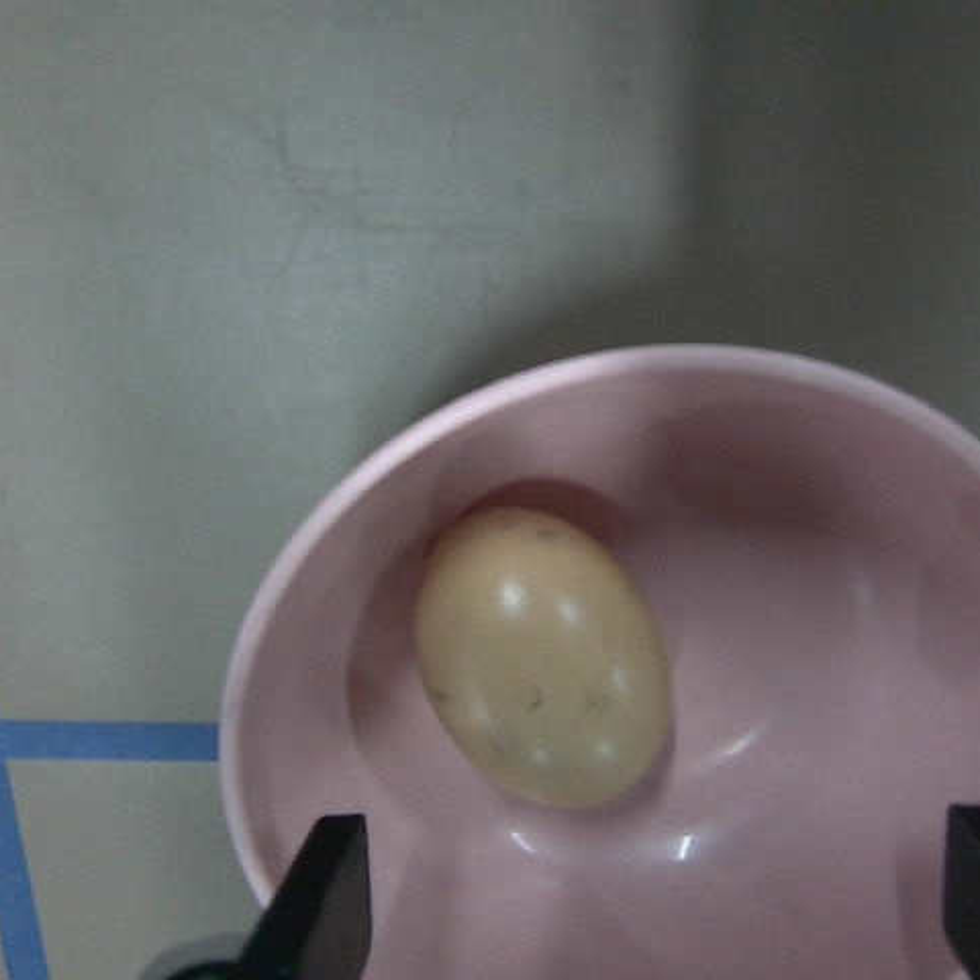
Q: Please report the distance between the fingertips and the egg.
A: 3.6 cm
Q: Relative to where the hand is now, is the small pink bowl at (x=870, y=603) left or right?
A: right
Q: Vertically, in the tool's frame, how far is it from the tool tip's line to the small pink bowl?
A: 3.5 cm up
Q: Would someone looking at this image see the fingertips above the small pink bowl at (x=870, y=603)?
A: no
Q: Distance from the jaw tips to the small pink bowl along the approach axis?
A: 2.1 cm
